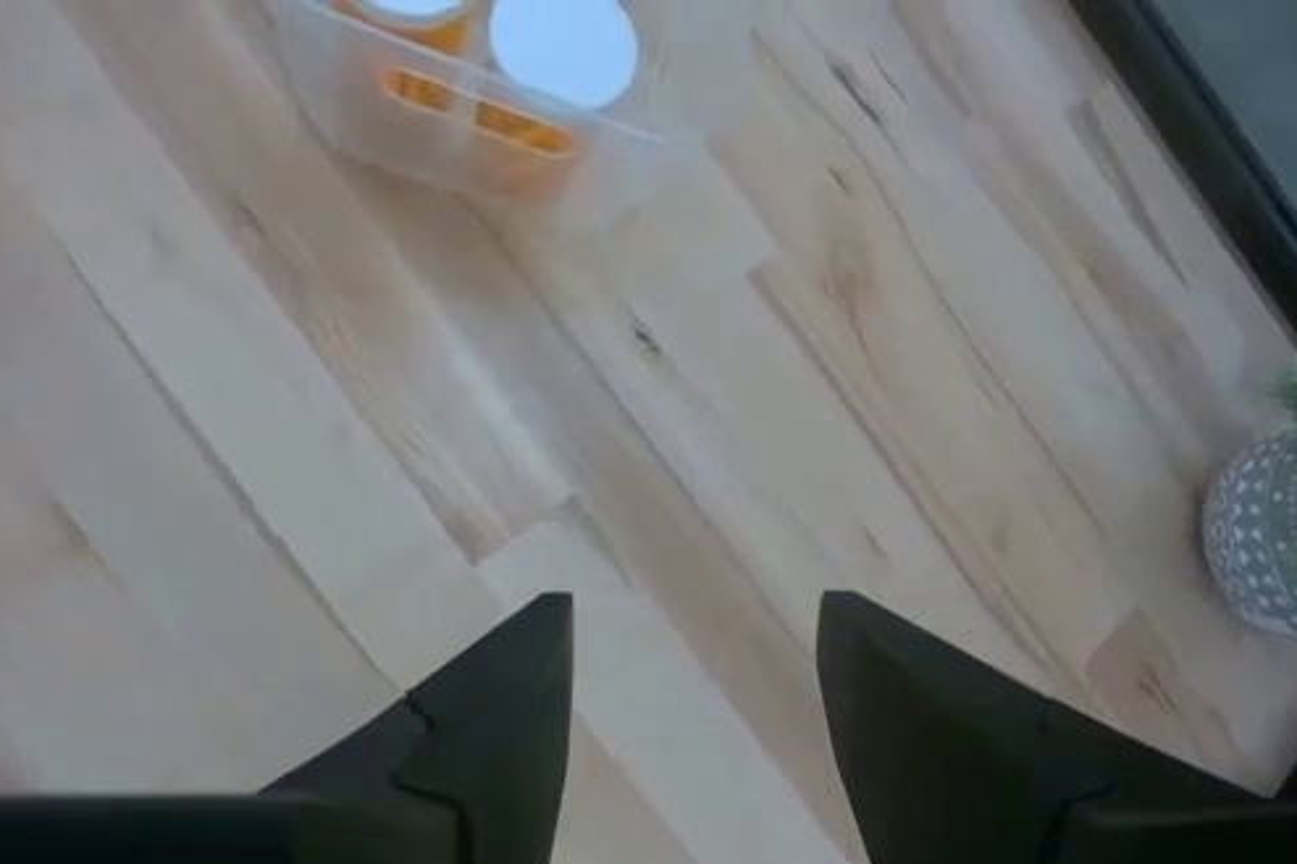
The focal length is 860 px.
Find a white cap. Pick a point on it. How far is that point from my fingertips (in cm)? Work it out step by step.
Where the fingertips would meet: pixel (700, 622), depth ≈ 10.9 cm
White cap: pixel (565, 40), depth ≈ 25.1 cm
Forward = object depth − fingertip depth = 25.1 − 10.9 = 14.2 cm
Right of the fingertips ≈ -2.6 cm
Down from the fingertips ≈ -14.7 cm
Straight-line distance = √(forward² + right² + down²) = √(14.2² + (-2.6)² + (-14.7)²) = 20.6 cm
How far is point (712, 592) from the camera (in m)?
0.31
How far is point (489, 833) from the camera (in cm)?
6.6
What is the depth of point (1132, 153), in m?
0.42
